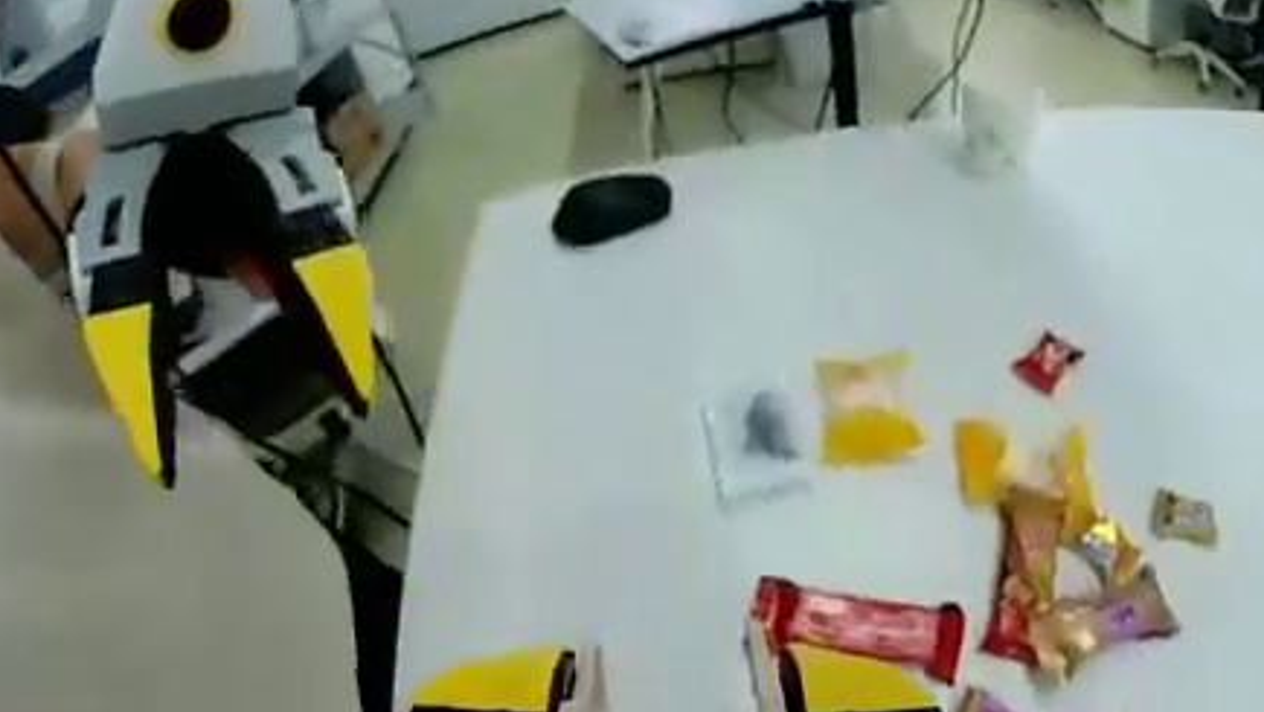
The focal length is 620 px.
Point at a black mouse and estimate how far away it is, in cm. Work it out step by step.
Position in the image: (600, 210)
Endpoints: (553, 221), (669, 193)
Size in pixels = sqrt((669 - 553)^2 + (221 - 193)^2) = 119 px
True size: about 9.6 cm
Depth = focal length * true size / size in pixels = 620 * 9.6 / 119 = 50.0 cm
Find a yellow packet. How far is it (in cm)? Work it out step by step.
Position in the image: (873, 428)
Endpoints: (822, 413), (903, 406)
Size in pixels = sqrt((903 - 822)^2 + (413 - 406)^2) = 81 px
True size: about 4.3 cm
Depth = focal length * true size / size in pixels = 620 * 4.3 / 81 = 32.9 cm
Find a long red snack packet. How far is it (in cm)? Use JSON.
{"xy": [916, 634], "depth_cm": 23.1}
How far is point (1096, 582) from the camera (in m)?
0.233
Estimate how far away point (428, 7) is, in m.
3.726
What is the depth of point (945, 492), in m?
0.286
